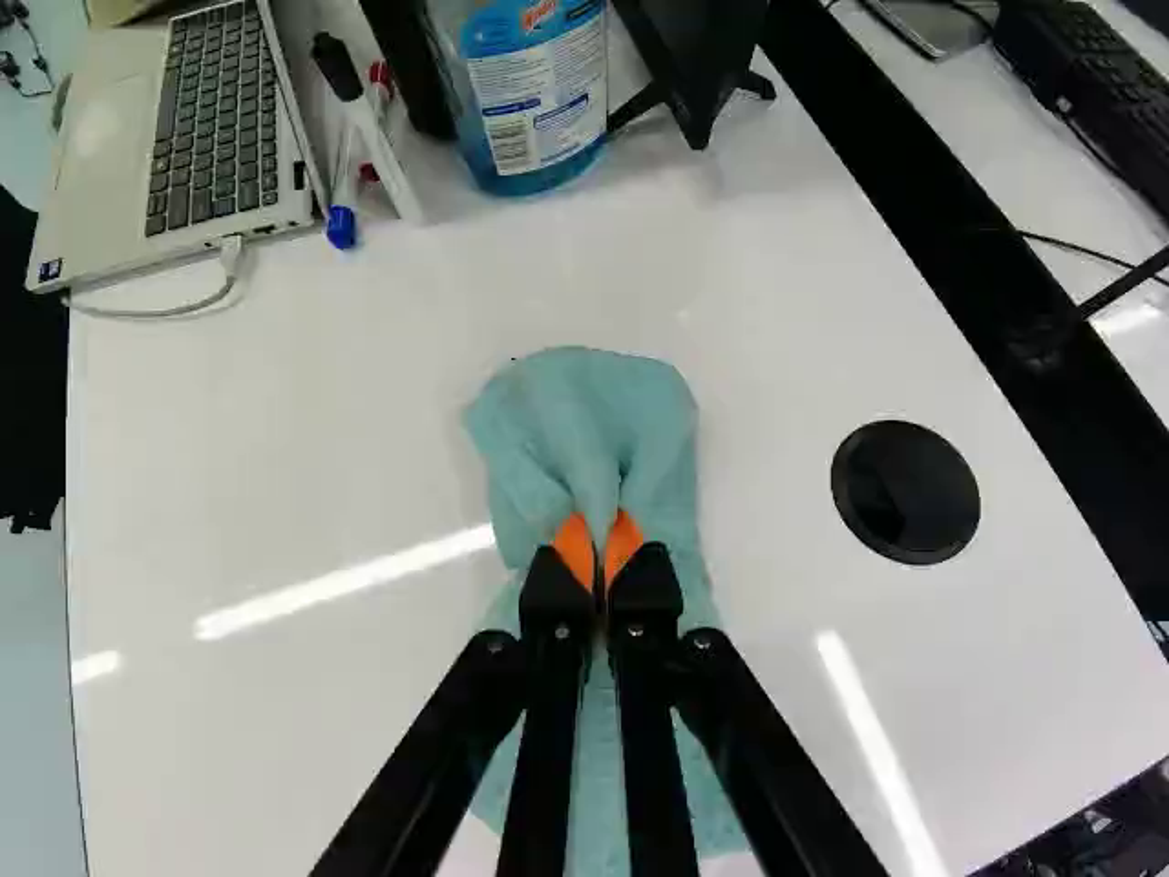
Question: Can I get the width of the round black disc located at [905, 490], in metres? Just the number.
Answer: 0.09

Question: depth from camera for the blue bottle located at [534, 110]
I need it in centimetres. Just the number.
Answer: 28

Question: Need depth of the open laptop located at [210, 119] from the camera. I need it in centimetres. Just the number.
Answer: 35

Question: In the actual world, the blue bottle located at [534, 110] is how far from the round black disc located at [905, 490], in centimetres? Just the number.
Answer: 34

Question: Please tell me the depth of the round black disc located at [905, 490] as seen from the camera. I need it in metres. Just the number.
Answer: 0.27

